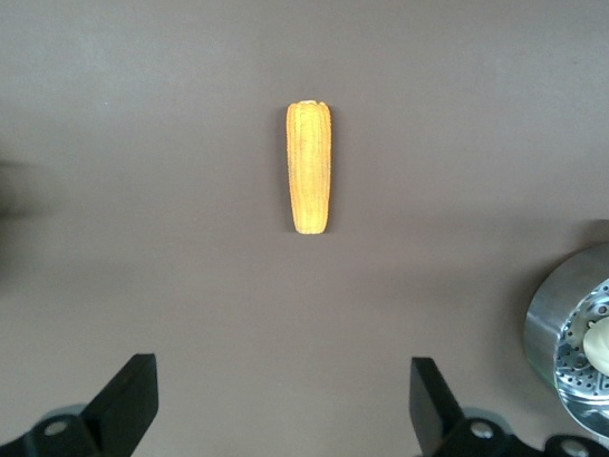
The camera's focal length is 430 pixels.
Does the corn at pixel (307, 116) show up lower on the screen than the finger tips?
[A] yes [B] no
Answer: [B] no
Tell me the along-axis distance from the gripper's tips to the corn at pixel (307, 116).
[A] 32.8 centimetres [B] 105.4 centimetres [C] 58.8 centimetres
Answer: [A] 32.8 centimetres
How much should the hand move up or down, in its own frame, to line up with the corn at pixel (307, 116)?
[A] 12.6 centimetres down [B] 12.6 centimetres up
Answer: [B] 12.6 centimetres up
